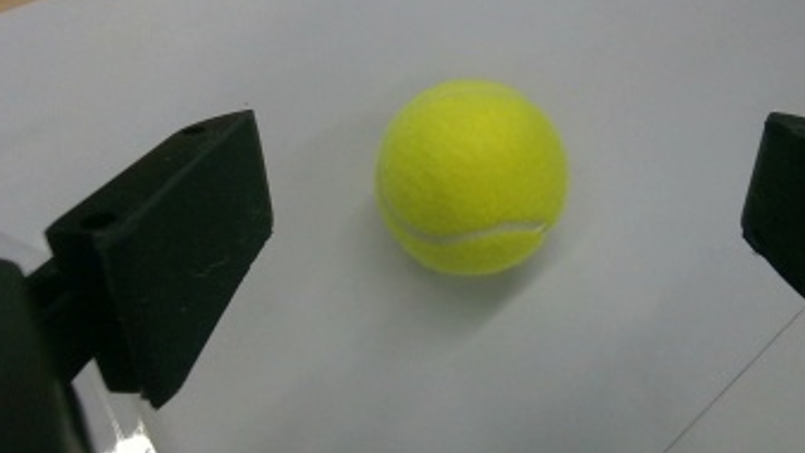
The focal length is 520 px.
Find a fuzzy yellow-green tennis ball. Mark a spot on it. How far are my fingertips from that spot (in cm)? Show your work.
Where the fingertips would meet: pixel (496, 156), depth ≈ 10.8 cm
Fuzzy yellow-green tennis ball: pixel (472, 172), depth ≈ 15.0 cm
Ahead = object depth - fingertip depth = 15.0 - 10.8 = 4.2 cm
Right of the fingertips ≈ -0.5 cm
Down from the fingertips ≈ 0.3 cm
Distance = sqrt(ahead^2 + right^2 + down^2) = sqrt(4.2^2 + (-0.5)^2 + 0.3^2) = 4.2 cm
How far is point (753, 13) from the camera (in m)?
0.28
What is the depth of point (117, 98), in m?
0.21
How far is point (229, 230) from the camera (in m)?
0.08
